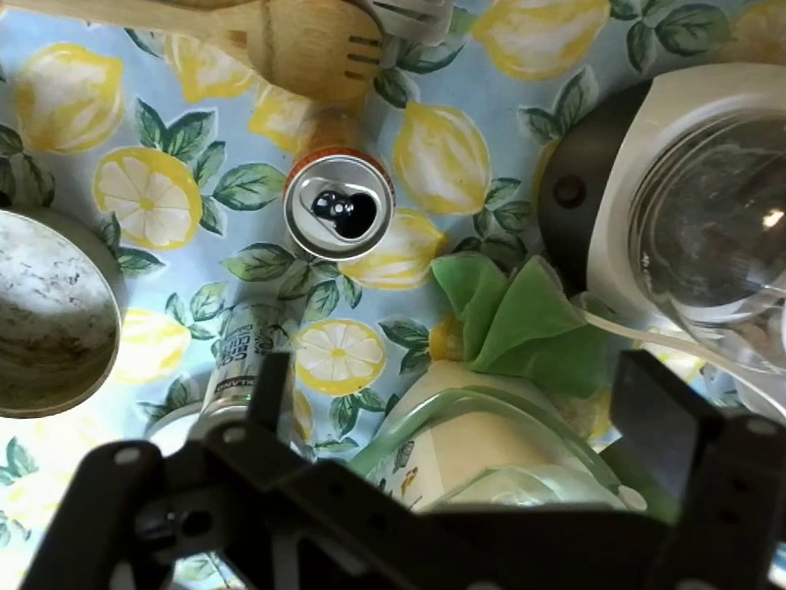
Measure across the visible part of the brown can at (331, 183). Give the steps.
Actual size ≈ 5.2 cm
Opposite edges: (290, 173), (393, 199)
Size in the image = √((393 − 290)² + (199 − 173)²) = 106 px
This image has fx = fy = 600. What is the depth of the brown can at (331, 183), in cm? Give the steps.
Depth = focal length × actual size / size in the image = 600 × 5.2 / 106 = 29.4 cm
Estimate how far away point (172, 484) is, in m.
0.110
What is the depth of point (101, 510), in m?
0.094
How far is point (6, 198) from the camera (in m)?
0.423
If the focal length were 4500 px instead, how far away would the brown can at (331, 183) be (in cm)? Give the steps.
Depth = focal length × actual size / size in the image = 4500 × 5.2 / 106 = 220.8 cm
